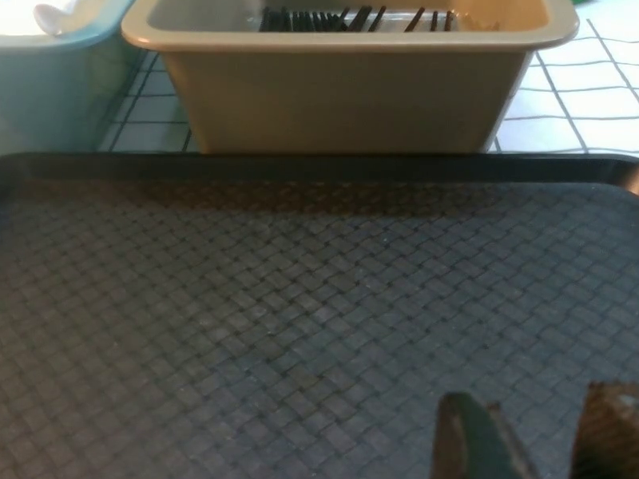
- Say whether the spot at pixel (246, 190) is located less than 30 centimeters from the camera that shot this. Yes or no?
- no
- Say whether the spot at pixel (489, 321) is located less than 15 centimeters from the camera that shot this. Yes or no?
- no
- Say whether the spot at pixel (348, 75) is located less than 60 centimeters from the camera that shot this. Yes or no?
- yes
